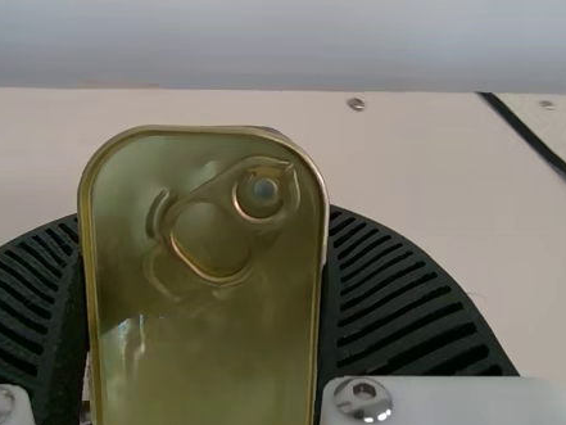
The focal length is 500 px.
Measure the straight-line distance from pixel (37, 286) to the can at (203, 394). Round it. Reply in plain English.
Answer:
Taking depth into account, pixel (37, 286) and the can at (203, 394) are 4 centimeters apart.
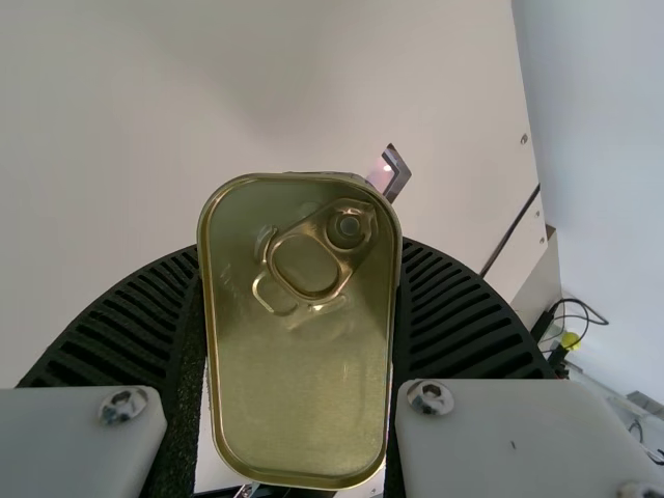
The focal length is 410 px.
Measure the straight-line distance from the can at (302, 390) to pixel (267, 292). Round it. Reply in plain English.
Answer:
Taking depth into account, the can at (302, 390) and pixel (267, 292) are 3 centimeters apart.
